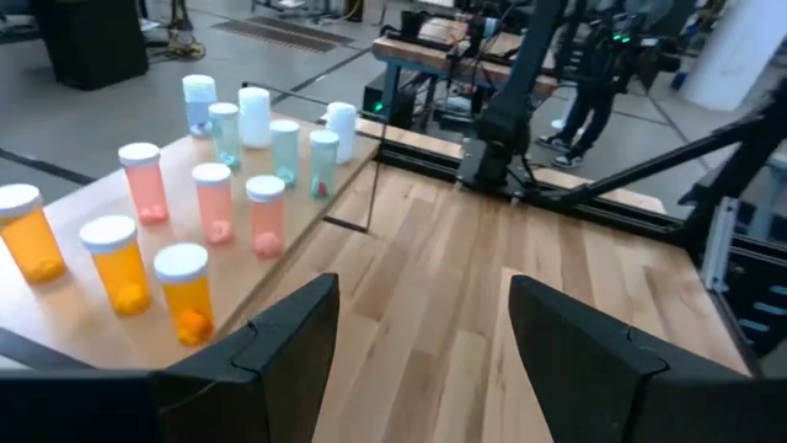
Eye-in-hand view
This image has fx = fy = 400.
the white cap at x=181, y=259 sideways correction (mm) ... left by 127
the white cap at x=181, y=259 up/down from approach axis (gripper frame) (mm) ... down by 35
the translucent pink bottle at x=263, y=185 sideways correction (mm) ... left by 105
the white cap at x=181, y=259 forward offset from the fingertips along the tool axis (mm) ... 98
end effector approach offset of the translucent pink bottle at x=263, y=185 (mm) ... 178
